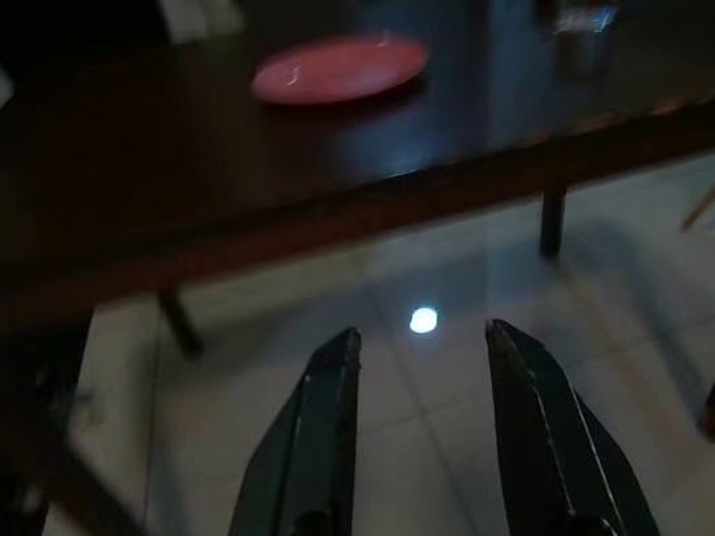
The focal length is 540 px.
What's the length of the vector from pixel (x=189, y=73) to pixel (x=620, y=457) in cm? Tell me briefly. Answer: 82.8 cm
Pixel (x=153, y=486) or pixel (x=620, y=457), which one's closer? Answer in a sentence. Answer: Pixel (x=620, y=457) sits closer.
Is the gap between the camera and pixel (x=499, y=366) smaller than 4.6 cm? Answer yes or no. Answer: No
